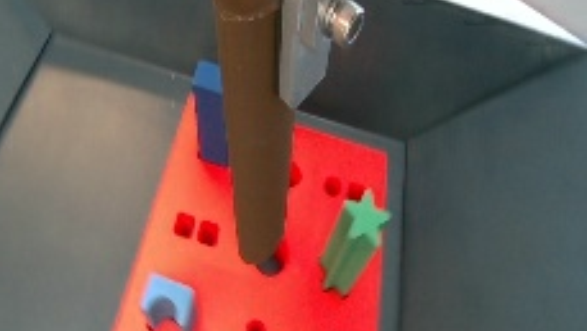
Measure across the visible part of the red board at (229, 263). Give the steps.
Physical span ≈ 22.8 cm
Edge pixels: (145, 237), (377, 311)
Span in the image = √((377 - 145)² + (311 - 237)²) = 244 px
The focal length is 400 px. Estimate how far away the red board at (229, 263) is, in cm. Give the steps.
Depth = focal length × physical span / span in the image = 400 × 22.8 / 244 = 37.4 cm
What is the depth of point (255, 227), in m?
0.21
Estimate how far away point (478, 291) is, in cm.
37.3
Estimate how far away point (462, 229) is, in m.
0.41
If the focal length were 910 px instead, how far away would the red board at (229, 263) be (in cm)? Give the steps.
Depth = focal length × physical span / span in the image = 910 × 22.8 / 244 = 85.0 cm
